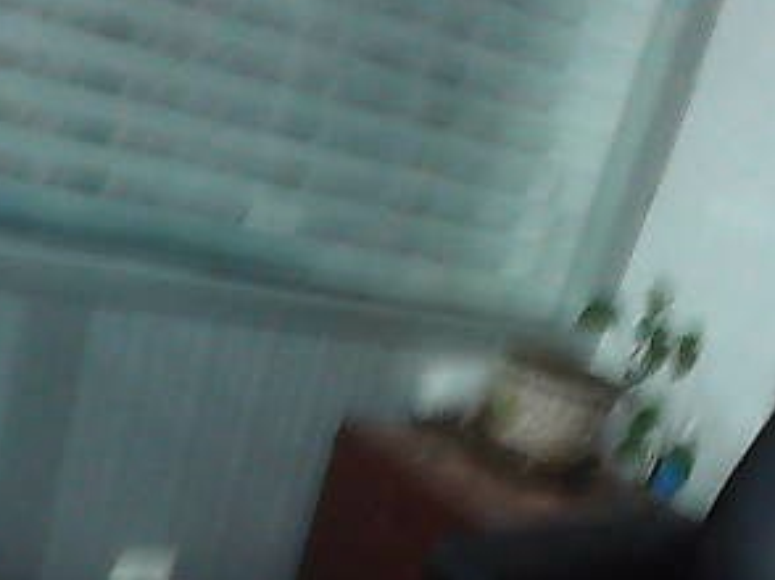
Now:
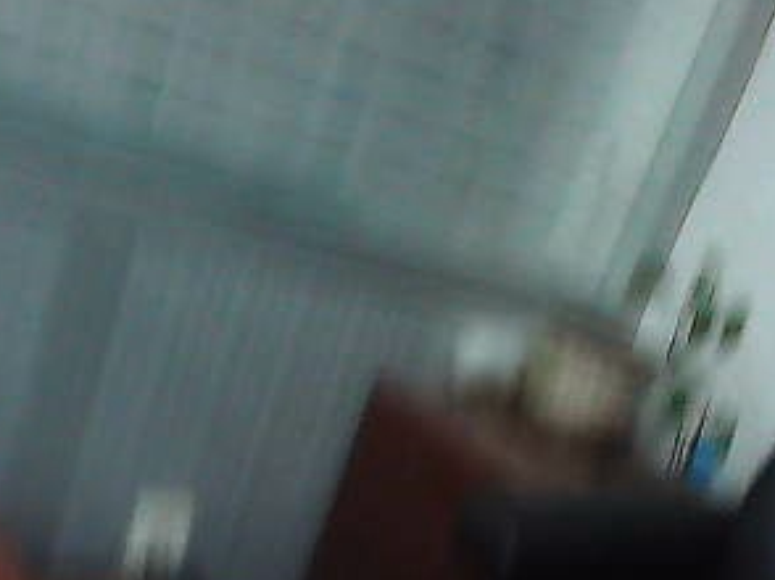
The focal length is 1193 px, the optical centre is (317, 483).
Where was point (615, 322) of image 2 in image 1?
[574, 342]
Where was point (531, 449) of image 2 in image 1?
[498, 479]
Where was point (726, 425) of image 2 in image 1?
[689, 439]
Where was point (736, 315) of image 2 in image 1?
[690, 338]
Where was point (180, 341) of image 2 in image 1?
[146, 396]
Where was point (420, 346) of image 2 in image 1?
[383, 375]
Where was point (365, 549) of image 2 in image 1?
out of view
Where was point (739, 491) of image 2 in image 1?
[705, 506]
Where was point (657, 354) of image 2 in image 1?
[618, 370]
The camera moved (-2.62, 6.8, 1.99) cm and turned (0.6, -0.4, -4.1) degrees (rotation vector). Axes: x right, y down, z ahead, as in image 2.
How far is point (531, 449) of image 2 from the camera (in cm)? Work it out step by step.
Match in image 1: (498, 479)
Lens distortion: small
Corrected for the turn = (498, 479) rotated by (-0.6, 0.4, 4.1) degrees = (506, 505)
Shift in y = 505 − 449 = 56 px
Pixels from centre = 505 − 483 = 22 px
Depth = (focal length × move down − pixels from centre × move ahead) ÷ shift = (1193 × 6.8 − 22 × 1.99) ÷ 56 = (8112.4 − 43.78) ÷ 56 = 8068.62 ÷ 56 = 144.1 cm
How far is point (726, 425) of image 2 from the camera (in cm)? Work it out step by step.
Match in image 1: (689, 439)
Lens distortion: small
Corrected for the turn = (689, 439) rotated by (-0.6, 0.4, 4.1) degrees = (700, 478)
Shift in y = 478 − 425 = 53 px
Pixels from centre = 478 − 483 = -5 px
Depth = (focal length × move down − pixels from centre × move ahead) ÷ shift = (1193 × 6.8 − (-5) × 1.99) ÷ 53 = (8112.4 − (-9.95)) ÷ 53 = 8122.35 ÷ 53 = 153.3 cm
